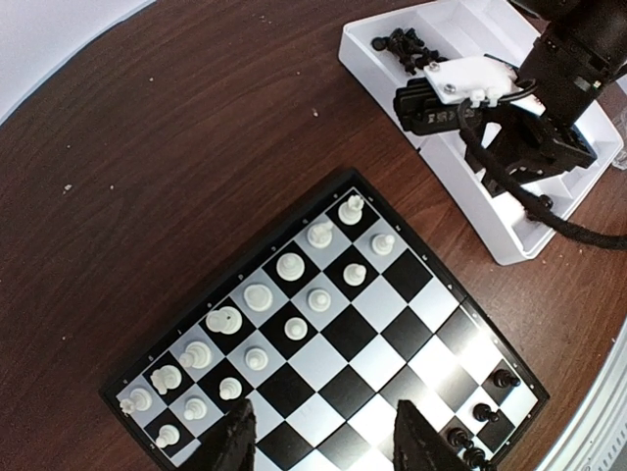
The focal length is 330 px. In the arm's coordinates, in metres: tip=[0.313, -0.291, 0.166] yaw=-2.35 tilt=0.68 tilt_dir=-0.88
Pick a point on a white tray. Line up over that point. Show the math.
White tray: pixel (460, 28)
Where the gripper would land: (308, 366)
Error right in the picture ≈ 0.179 m
Error up in the picture ≈ 0.371 m
Picture right, in the arm's axes = (cos(yaw), sin(yaw)) = (cos(-2.35), sin(-2.35)) = (-0.703, -0.711)
Picture up, in the arm's axes = (-sin(yaw), cos(yaw)) = (0.711, -0.703)
Move = error right × picture right + error up × picture up = 0.179 × (-0.703, -0.711) + 0.371 × (0.711, -0.703) = (0.138, -0.388) m
Goal = tip + move = (0.313, -0.291) + (0.138, -0.388) = (0.451, -0.679) m
Distance to move = √(0.138² + (-0.388)²) = 0.412 m
Lined up to begin with (within 0.02 m)? 0.412 ≥ 0.02, so no
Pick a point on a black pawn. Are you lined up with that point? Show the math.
Black pawn: pixel (504, 378)
Where the gripper would land: (308, 366)
Error right in the picture ≈ 0.163 m
Error up in the picture ≈ -0.020 m
Picture right, in the arm's axes = (cos(yaw), sin(yaw)) = (cos(-2.35), sin(-2.35)) = (-0.703, -0.711)
Picture up, in the arm's axes = (-sin(yaw), cos(yaw)) = (0.711, -0.703)
Move = error right × picture right + error up × picture up = 0.163 × (-0.703, -0.711) + (-0.020) × (0.711, -0.703) = (-0.129, -0.102) m
Goal = tip + move = (0.313, -0.291) + (-0.129, -0.102) = (0.184, -0.393) m
Distance to move = √((-0.129)² + (-0.102)²) = 0.164 m
Lined up (within 0.02 m)? 0.164 ≥ 0.02, so no
